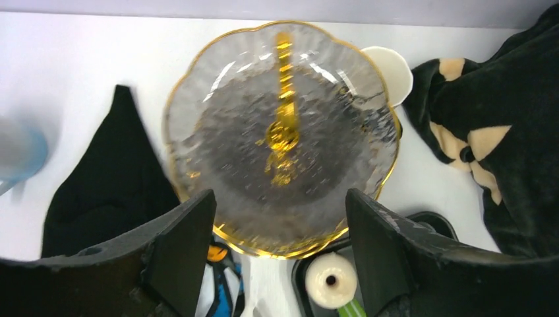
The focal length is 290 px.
When the white donut is moved to the black cloth @ (115, 194), does it go right or left in the photo? Answer in JSON.
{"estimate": "left"}
To bring the black cloth @ (115, 194) to the cup, is the motion to the right or to the left in the image? Answer in JSON.
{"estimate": "right"}
Does the black cloth @ (115, 194) need to move down or up in the image so that it reaches the white donut? Answer in JSON.
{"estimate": "down"}
Can you tell me whether moving the gripper 6 cm forward would bring its fingertips beyond the white donut? Answer in JSON.
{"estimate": true}
To get the white donut onto the cup, is the required image direction down or up? Answer in JSON.
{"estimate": "up"}
